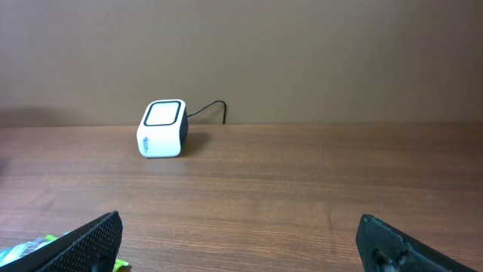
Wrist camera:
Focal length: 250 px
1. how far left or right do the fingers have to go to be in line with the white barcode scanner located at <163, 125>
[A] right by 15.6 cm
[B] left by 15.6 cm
[B] left by 15.6 cm
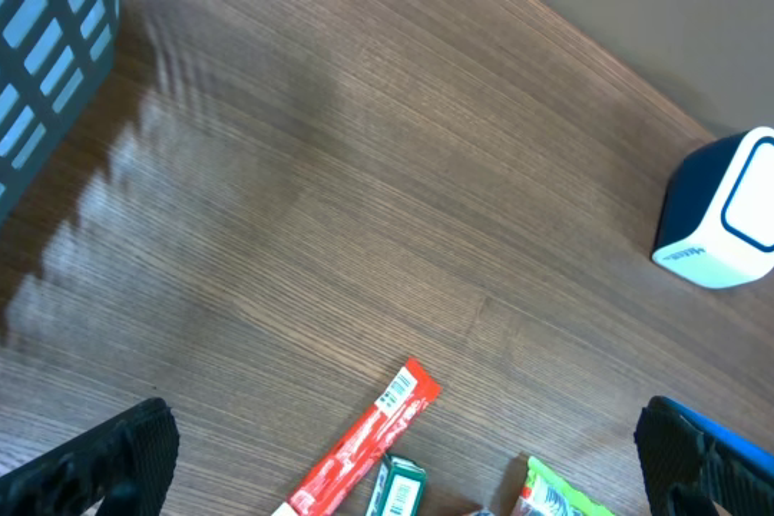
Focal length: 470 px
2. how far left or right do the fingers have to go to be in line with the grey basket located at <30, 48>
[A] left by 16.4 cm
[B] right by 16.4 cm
[A] left by 16.4 cm
